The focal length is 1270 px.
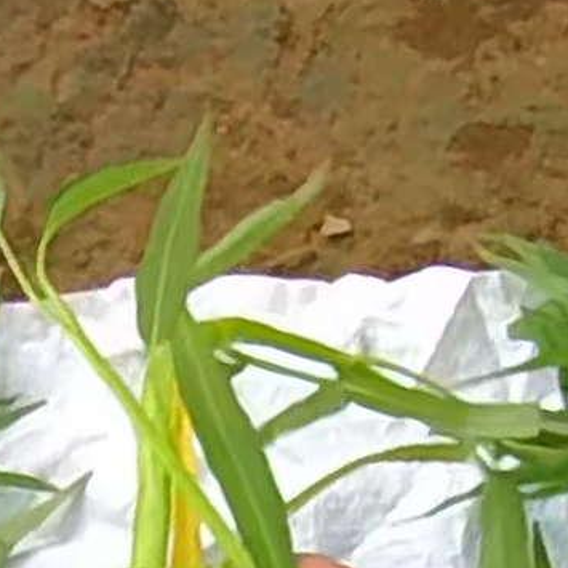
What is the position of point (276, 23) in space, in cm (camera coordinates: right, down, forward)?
(-0.7, -22.0, 109.9)

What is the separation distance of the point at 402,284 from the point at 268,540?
2.003 ft

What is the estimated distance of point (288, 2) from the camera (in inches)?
43.86

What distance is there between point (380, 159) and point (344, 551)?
0.400 metres

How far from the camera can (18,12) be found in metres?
1.112

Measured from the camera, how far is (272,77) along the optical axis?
3.501 ft

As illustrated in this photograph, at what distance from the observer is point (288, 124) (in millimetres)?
1045

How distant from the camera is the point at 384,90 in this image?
3.475 feet

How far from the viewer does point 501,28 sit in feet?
3.593

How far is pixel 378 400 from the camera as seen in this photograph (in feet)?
1.639

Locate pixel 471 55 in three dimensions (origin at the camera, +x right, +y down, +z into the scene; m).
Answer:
(0.156, -0.190, 1.078)

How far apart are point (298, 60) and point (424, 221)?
0.193 meters

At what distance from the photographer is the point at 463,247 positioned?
3.131 feet

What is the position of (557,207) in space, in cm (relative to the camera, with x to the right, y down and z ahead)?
(20.9, -5.8, 97.4)

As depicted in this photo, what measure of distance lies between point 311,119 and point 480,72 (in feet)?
0.482

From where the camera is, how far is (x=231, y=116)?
3.446ft

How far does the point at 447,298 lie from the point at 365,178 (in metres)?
0.183

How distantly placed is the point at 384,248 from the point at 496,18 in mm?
260
